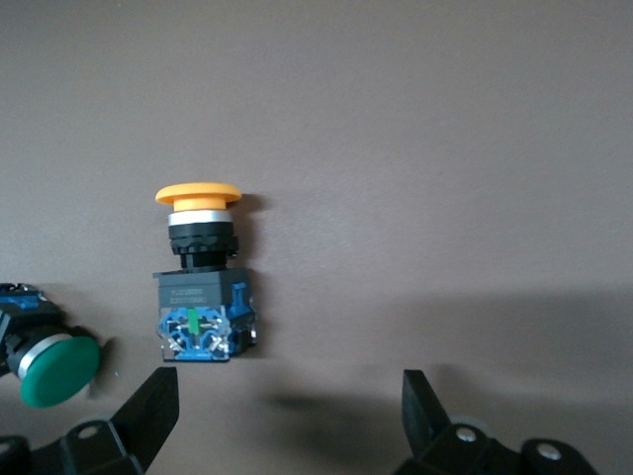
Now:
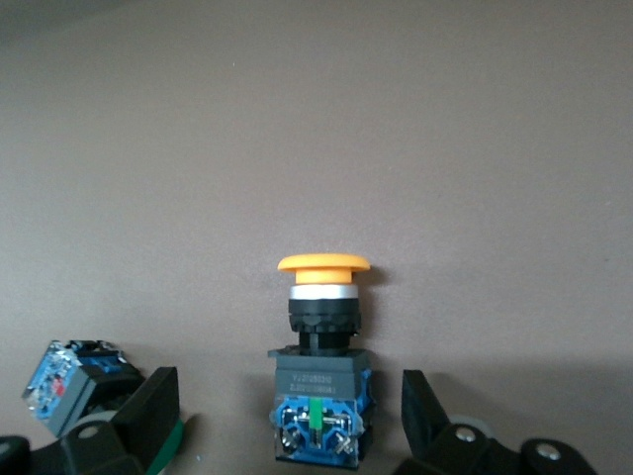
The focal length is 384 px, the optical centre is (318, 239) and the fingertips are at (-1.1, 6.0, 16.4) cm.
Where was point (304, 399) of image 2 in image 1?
[183, 310]
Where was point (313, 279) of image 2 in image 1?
[187, 206]
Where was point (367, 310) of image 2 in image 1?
[247, 234]
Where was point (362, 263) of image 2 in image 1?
[231, 190]
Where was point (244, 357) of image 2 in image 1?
[149, 284]
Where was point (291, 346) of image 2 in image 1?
[180, 269]
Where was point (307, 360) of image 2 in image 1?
[183, 277]
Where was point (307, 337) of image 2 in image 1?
[184, 258]
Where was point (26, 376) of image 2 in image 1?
out of view
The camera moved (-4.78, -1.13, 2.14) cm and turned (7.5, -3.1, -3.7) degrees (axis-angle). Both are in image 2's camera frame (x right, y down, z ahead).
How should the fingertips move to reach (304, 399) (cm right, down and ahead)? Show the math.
In image 1: (183, 310)
Lens distortion: small
With the camera's turn undone = (183, 310) rotated by (-7.5, 3.1, 3.7) degrees = (196, 353)
Parallax in x = 196 - 304 = -108 px
Pixels from centre = 196 - 318 = -122 px
Depth = (focal length · move right - pixels from centre · move ahead) / parallax = (384 · (-4.78) - (-122) · 2.14) / (-108) = (-1835.52 - (-261.08)) / (-108) = -1574.44 / (-108) = 14.6 cm
Right of the camera = (x - centre x) · depth / focal length = (304 - 318) · 14.6 / 384 = -0.5 cm
Down from the camera = (y - centre y) · depth / focal length = (399 - 239) · 14.6 / 384 = 6.1 cm
From the fingertips = (right, down, depth) - fingertips = (-0.5, 6.1, 14.6) - (-1.1, 6.0, 16.4) = (0.6, 0.1, -1.8) cm
Between the fingers? yes
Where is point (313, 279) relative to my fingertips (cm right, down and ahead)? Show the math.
In image 1: (187, 206)
Lens distortion: small
With the camera's turn undone = (187, 206) rotated by (-7.5, 3.1, 3.7) degrees = (211, 249)
Parallax in x = 211 - 313 = -102 px
Pixels from centre = 211 - 318 = -107 px
Depth = (focal length · move right - pixels from centre · move ahead) / parallax = (384 · (-4.78) - (-107) · 2.14) / (-102) = (-1835.52 - (-228.98)) / (-102) = -1606.54 / (-102) = 15.8 cm
Right of the camera = (x - centre x) · depth / focal length = (313 - 318) · 15.8 / 384 = -0.2 cm
Down from the camera = (y - centre y) · depth / focal length = (279 - 239) · 15.8 / 384 = 1.6 cm
From the fingertips = (right, down, depth) - fingertips = (-0.2, 1.6, 15.8) - (-1.1, 6.0, 16.4) = (0.9, -4.4, -0.6) cm
Between the fingers? no
